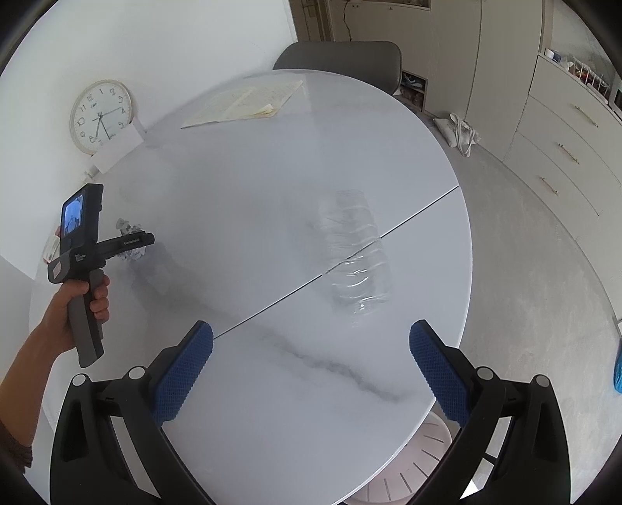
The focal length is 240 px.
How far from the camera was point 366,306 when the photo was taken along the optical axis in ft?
0.78

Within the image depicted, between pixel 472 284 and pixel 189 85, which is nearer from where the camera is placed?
pixel 189 85

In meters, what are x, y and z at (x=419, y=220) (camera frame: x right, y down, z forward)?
(0.135, -0.044, 0.275)

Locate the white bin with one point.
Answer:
(411, 469)

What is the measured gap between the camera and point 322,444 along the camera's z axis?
0.18 m

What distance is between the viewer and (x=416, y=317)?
22.3cm

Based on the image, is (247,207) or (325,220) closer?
(325,220)

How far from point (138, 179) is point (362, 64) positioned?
698mm

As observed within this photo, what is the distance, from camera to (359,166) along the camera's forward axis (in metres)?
0.33

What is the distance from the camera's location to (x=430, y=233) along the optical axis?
26.5 centimetres

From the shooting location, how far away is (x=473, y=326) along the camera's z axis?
2.769 ft

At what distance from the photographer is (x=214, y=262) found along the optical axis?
29.3 cm

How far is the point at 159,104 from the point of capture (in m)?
0.57

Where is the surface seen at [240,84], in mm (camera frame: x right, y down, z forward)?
(-231, -566, 616)

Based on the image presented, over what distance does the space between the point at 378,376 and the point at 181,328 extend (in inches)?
9.12

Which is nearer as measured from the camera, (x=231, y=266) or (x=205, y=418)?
(x=205, y=418)

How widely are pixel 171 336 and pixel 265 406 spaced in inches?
5.80

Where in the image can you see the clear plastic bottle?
[356, 253]

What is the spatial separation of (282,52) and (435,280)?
93.2cm
